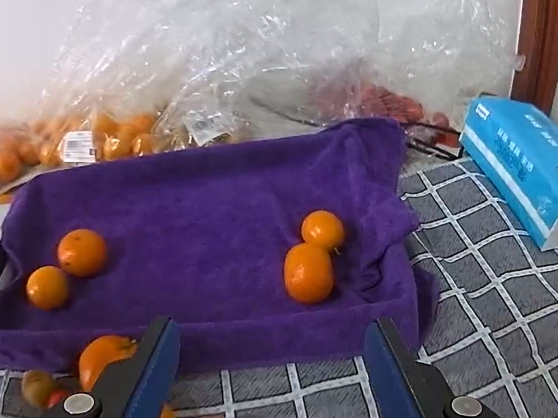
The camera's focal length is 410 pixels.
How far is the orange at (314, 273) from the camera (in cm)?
26.8
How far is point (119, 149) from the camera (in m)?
0.426
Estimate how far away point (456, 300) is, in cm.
25.6
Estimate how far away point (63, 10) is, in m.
0.426
